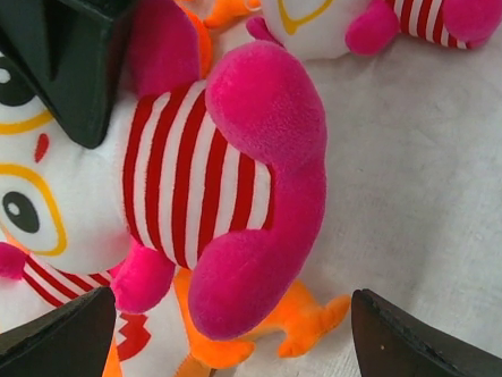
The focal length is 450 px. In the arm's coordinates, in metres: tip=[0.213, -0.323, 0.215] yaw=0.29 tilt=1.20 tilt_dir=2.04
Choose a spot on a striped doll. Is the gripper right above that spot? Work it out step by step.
Striped doll: pixel (325, 14)
Where the gripper would land: (264, 307)
Gap right in the picture ≈ 0.003 m
Gap up in the picture ≈ 0.223 m
Picture right, in the arm's axes = (cos(yaw), sin(yaw)) = (cos(0.29), sin(0.29)) = (0.958, 0.286)
Picture up, in the arm's axes = (-sin(yaw), cos(yaw)) = (-0.286, 0.958)
Move = gap right × picture right + gap up × picture up = 0.003 × (0.958, 0.286) + 0.223 × (-0.286, 0.958) = (-0.061, 0.214) m
Goal = tip + move = (0.213, -0.323) + (-0.061, 0.214) = (0.152, -0.109) m
Distance to move = √((-0.061)² + 0.214²) = 0.223 m
Lined up (within 0.02 m)? 0.223 ≥ 0.02, so no
